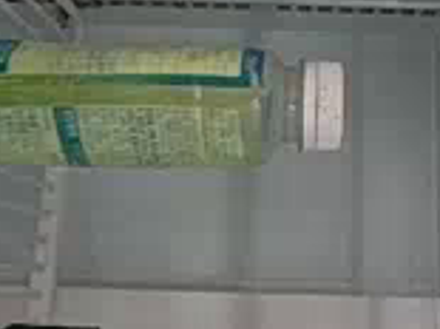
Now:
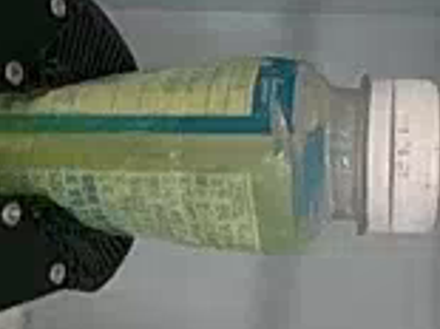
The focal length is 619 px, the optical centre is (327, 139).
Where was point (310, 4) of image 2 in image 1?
[264, 24]
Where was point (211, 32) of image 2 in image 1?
[189, 44]
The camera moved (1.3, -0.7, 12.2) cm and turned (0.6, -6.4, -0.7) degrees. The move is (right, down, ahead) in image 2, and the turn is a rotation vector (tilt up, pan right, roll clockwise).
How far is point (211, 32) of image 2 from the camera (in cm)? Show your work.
Same point in image 1: (189, 44)
Lens distortion: small
With the camera's turn undone = (189, 44) rotated by (-0.6, 6.4, 0.7) degrees = (261, 51)
Parallax in x = 261 - 211 = 50 px
Pixels from centre = 261 - 327 = -66 px
Depth = (focal length * move right - pixels from centre * move ahead) / parallax = (619 * 1.3 - (-66) * 12.2) / 50 = (804.7 - (-805.2)) / 50 = 1609.9 / 50 = 32.2 cm
